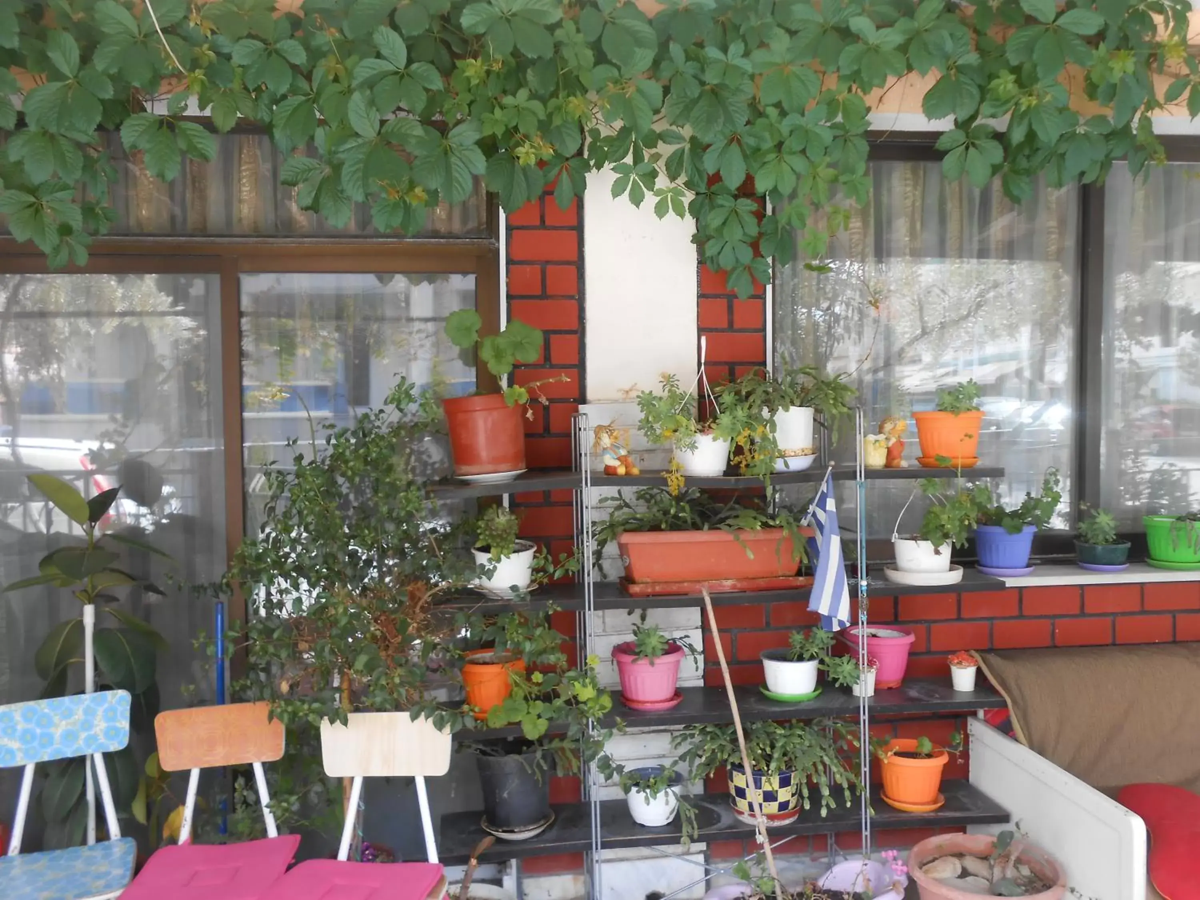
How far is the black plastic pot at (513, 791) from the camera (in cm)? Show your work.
Opposite edges: (513, 754), (513, 829)
Real size ~ 19.6 cm
Size in the image = 829 - 754 = 75 px
Focal length ~ 930 px
Depth = focal length * real size / size in the image = 930 * 19.6 / 75 = 243.0 cm
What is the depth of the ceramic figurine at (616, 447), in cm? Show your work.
Opposite edges: (597, 425), (624, 475)
Real size ~ 15.2 cm
Size in the image = sqrt((624 - 597)**2 + (475 - 425)**2) = 57 px
Depth = focal length * real size / size in the image = 930 * 15.2 / 57 = 248.0 cm
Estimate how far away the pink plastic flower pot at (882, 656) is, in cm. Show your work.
Opposite edges: (840, 637), (914, 637)
Real size ~ 21.1 cm
Size in the image = 914 - 840 = 74 px
Depth = focal length * real size / size in the image = 930 * 21.1 / 74 = 265.2 cm
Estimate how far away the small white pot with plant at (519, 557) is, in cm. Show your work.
Opposite edges: (474, 558), (578, 558)
Real size ~ 26.4 cm
Size in the image = 578 - 474 = 104 px
Depth = focal length * real size / size in the image = 930 * 26.4 / 104 = 236.1 cm
